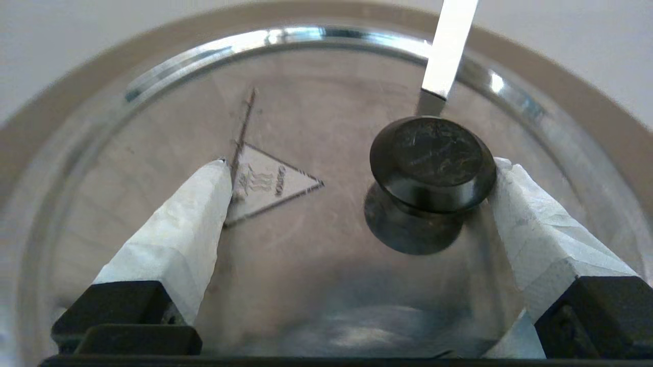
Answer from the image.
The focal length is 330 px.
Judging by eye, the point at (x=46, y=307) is 0.105 m from the camera.
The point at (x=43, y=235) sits 0.120 m from the camera.
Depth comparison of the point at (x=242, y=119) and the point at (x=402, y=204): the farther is the point at (x=242, y=119).
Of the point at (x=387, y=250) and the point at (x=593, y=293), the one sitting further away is the point at (x=387, y=250).
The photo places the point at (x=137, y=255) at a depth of 0.080 m.
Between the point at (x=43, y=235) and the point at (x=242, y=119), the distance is 0.091 m.
